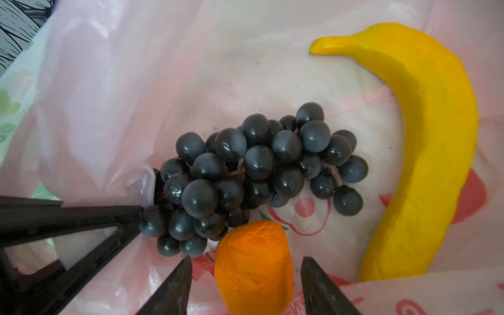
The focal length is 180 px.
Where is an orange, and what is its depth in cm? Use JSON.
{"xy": [253, 262], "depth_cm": 8.7}
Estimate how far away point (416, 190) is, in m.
0.10
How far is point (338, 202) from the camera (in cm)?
12.1
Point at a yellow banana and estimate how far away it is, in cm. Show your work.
Position in the image: (425, 152)
Endpoints: (381, 23), (433, 259)
Size in the image = √((433 − 381)² + (259 − 23)²) = 242 px
Physical size ≈ 14.9 cm
Depth = focal length × physical size ÷ size in the image = 180 × 14.9 ÷ 242 = 11.1 cm
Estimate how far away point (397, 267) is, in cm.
10.2
